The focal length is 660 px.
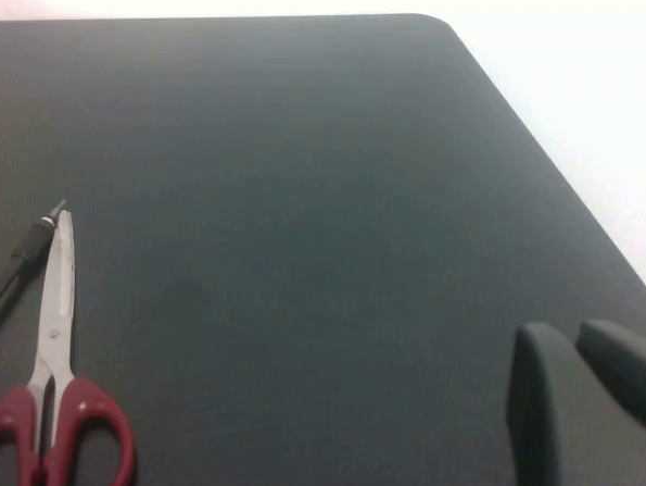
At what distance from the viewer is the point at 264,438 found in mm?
261

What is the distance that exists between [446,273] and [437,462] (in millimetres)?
111

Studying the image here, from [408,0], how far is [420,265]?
0.368m

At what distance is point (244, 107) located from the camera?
0.467 m

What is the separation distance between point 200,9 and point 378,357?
16.43 inches

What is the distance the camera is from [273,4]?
23.92 inches

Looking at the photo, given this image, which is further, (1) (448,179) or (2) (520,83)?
(2) (520,83)

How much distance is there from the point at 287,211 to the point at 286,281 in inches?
2.35

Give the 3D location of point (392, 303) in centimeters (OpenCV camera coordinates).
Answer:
(3.4, 3.0, 32.5)

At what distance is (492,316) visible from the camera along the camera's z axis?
0.328 meters

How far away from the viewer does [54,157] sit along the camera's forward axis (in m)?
0.402

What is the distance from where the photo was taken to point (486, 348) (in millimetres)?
312

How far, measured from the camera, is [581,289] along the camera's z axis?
34.8 cm

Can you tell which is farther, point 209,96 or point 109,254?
point 209,96

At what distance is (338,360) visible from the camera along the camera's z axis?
0.294 m

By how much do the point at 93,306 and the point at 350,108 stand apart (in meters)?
0.246

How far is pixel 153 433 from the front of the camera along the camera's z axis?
0.260 metres

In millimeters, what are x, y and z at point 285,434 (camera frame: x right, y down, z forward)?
(-15, 77, 263)

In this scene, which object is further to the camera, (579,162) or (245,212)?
(579,162)

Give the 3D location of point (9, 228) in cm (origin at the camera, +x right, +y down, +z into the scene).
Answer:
(-16.4, -0.7, 34.8)

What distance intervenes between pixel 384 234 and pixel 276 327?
0.095 meters
